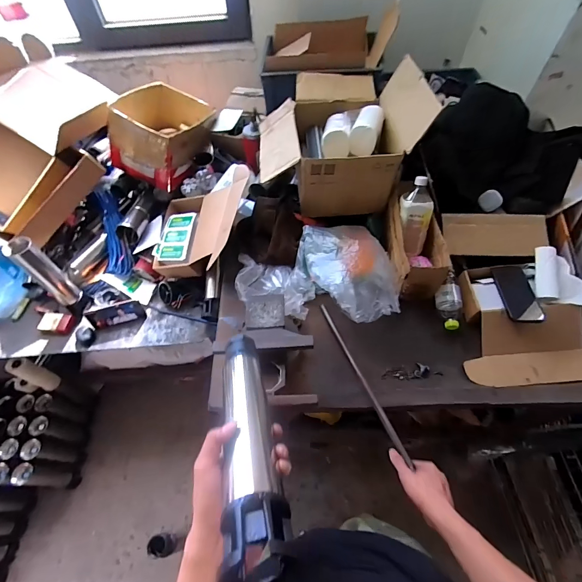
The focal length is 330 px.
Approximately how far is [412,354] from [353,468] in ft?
2.458

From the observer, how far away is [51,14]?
4.167 ft

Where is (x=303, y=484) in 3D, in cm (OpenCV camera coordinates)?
(5.1, 77.4, 132.0)

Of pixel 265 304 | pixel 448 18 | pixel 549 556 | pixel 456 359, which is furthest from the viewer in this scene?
pixel 448 18

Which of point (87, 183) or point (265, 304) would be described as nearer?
point (265, 304)

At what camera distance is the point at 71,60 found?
1.359 meters

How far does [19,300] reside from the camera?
3.597 ft

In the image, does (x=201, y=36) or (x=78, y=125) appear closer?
(x=78, y=125)

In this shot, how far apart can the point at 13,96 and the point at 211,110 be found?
25.45 inches

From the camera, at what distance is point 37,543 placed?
48.60 inches

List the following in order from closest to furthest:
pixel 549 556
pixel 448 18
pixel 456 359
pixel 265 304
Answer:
pixel 265 304
pixel 456 359
pixel 549 556
pixel 448 18

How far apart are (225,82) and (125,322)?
115.4 cm

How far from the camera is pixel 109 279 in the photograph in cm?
107.9

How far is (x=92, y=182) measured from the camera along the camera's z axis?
1.066m

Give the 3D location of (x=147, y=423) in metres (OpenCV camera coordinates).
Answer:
(-0.639, 0.591, 1.467)

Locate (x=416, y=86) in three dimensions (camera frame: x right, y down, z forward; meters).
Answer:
(0.323, -0.525, 0.848)

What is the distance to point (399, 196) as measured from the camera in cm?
92.8

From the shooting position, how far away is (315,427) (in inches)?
54.90

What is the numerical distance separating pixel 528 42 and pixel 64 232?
1.663 metres

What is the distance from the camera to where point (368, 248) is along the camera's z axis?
2.857ft

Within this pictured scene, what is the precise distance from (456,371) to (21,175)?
4.964ft

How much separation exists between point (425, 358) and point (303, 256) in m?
0.418

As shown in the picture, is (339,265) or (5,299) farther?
(5,299)
